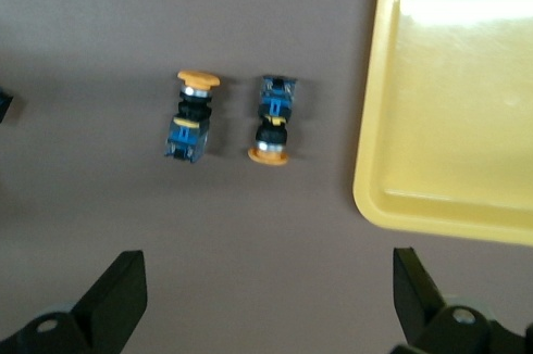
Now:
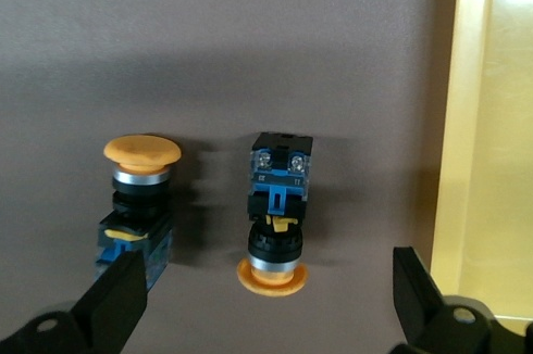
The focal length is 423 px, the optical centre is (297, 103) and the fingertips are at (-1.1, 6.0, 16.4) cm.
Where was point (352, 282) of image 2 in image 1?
[315, 169]
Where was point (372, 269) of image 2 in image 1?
[327, 162]
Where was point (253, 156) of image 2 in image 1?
[263, 83]
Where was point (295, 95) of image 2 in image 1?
[288, 53]
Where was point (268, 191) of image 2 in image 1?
[270, 102]
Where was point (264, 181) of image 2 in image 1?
[269, 96]
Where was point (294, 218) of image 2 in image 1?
[283, 119]
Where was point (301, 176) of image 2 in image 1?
[289, 95]
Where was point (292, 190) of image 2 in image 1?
[283, 103]
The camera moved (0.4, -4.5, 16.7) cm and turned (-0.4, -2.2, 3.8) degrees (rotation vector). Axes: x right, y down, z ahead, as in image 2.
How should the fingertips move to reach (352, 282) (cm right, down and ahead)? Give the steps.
Same point in image 1: (315, 169)
Lens distortion: small
Corrected for the turn = (315, 169) rotated by (0.4, 2.2, -3.8) degrees = (336, 164)
Shift in y = 164 - 282 = -118 px
Pixels from centre = 164 - 103 = 61 px
Depth = (focal length * move down - pixels from centre * move ahead) / shift = (423 * (-4.5) - 61 * 16.7) / (-118) = (-1903.5 - 1018.7) / (-118) = -2922.2 / (-118) = 24.8 cm
Right of the camera ~ 3.3 cm
Down from the camera ~ 10.6 cm
From the fingertips = (right, down, depth) - fingertips = (3.3, 10.6, 24.8) - (-1.1, 6.0, 16.4) = (4.4, 4.6, 8.4) cm
Is that point where the fingertips would close? no
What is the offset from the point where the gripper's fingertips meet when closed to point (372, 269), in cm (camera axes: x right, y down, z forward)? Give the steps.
Same point in image 1: (327, 162)
Lens distortion: small
Corrected for the turn = (327, 162) rotated by (0.4, 2.2, -3.8) degrees = (347, 157)
Shift in y = 157 - 269 = -112 px
Pixels from centre = 157 - 103 = 54 px
Depth = (focal length * move down - pixels from centre * move ahead) / shift = (423 * (-4.5) - 54 * 16.7) / (-112) = (-1903.5 - 901.8) / (-112) = -2805.3 / (-112) = 25.0 cm
Right of the camera = (x - centre x) * depth / focal length = (372 - 297) * 25.0 / 423 = 4.4 cm
Down from the camera = (y - centre y) * depth / focal length = (269 - 103) * 25.0 / 423 = 9.8 cm
From the fingertips = (right, down, depth) - fingertips = (4.4, 9.8, 25.0) - (-1.1, 6.0, 16.4) = (5.5, 3.8, 8.6) cm
Is that point where the fingertips would close? no
